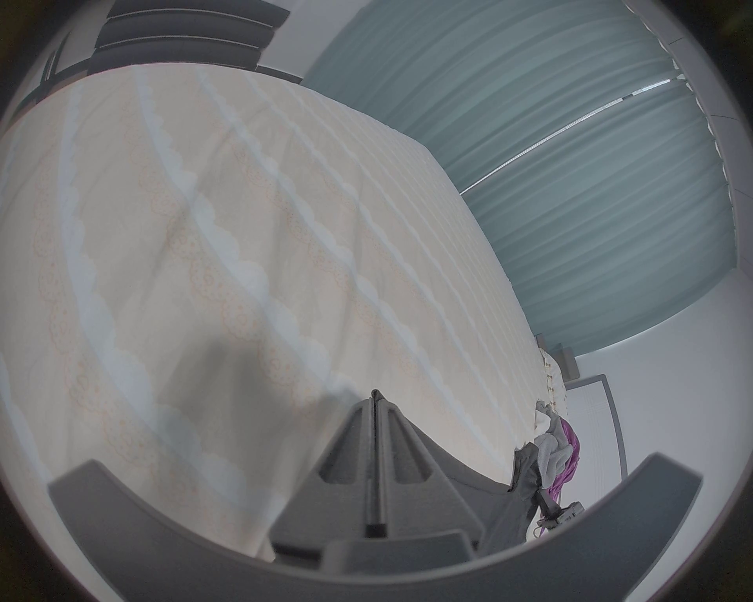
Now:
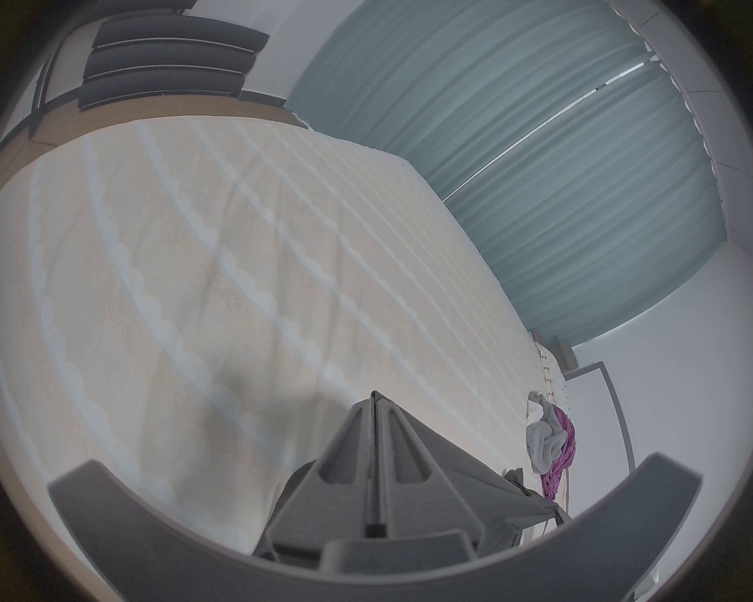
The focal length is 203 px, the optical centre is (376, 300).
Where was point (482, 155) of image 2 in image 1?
[504, 151]
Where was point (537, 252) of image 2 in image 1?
[550, 256]
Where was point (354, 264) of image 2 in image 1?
[376, 240]
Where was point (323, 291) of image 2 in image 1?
[336, 269]
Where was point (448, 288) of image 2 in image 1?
[471, 284]
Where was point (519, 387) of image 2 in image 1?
[528, 396]
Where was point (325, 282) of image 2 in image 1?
[339, 258]
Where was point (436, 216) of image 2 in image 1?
[456, 206]
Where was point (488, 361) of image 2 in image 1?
[506, 368]
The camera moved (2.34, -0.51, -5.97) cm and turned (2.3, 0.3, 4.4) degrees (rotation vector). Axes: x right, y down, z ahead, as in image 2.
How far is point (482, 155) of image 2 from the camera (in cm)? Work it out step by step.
Same point in image 1: (504, 151)
Lens distortion: too large to triangulate
Depth ≈ 109.1 cm
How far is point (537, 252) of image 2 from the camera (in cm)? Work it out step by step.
Same point in image 1: (550, 256)
Lens distortion: too large to triangulate
Depth ≈ 123.5 cm
